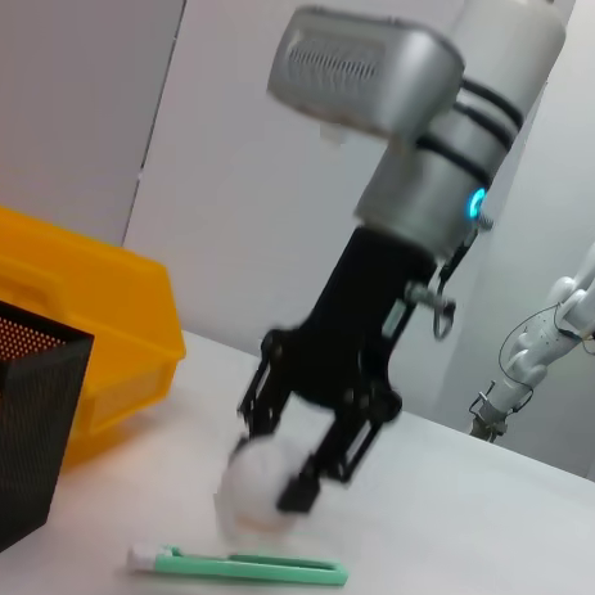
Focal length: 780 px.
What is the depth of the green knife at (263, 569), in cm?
44.5
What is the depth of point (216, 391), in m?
0.722
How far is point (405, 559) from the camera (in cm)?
51.7
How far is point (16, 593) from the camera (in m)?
0.365
